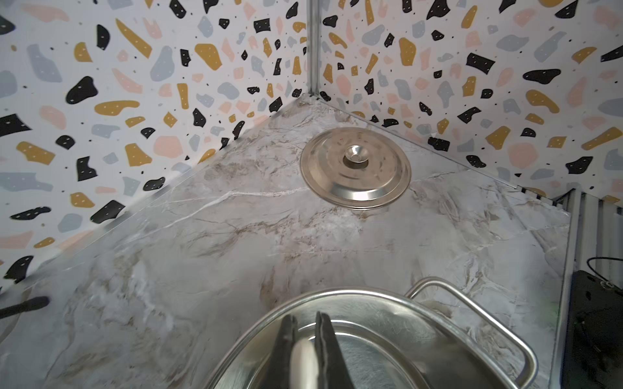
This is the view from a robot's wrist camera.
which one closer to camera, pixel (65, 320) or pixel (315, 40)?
pixel (65, 320)
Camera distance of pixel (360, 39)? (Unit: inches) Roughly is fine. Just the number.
23
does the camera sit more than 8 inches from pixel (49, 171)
Yes
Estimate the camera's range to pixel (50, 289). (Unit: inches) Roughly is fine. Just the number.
14
